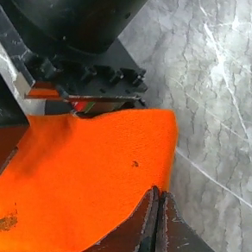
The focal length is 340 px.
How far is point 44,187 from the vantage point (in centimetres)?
21.6

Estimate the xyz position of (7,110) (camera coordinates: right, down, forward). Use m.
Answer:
(-0.048, -0.006, 0.148)

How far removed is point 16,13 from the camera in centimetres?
14.8

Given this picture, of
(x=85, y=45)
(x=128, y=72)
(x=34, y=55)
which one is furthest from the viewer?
(x=128, y=72)

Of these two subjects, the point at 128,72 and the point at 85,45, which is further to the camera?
the point at 128,72

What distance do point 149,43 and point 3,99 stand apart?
130 mm

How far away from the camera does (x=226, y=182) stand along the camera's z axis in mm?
214

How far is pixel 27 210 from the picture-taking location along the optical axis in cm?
21.8

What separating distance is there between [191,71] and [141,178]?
93mm

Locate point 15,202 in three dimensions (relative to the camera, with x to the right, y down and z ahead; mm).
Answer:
(-69, 49, 221)

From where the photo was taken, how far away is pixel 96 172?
0.20 metres

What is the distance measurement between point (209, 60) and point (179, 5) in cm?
4.9

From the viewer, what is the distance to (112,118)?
7.80 inches

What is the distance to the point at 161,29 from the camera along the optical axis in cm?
25.2

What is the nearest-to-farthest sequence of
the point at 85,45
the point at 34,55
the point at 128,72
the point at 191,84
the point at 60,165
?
the point at 34,55, the point at 85,45, the point at 128,72, the point at 60,165, the point at 191,84

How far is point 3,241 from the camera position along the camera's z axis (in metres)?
0.22

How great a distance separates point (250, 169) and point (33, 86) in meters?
0.14

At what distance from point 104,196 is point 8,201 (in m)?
0.07

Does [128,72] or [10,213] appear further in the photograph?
[10,213]

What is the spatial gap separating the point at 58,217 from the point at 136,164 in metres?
0.06

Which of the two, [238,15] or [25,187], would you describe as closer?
[25,187]

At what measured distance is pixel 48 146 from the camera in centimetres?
21.8

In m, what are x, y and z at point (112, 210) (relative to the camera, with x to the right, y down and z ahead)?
(-0.007, 0.049, 0.194)
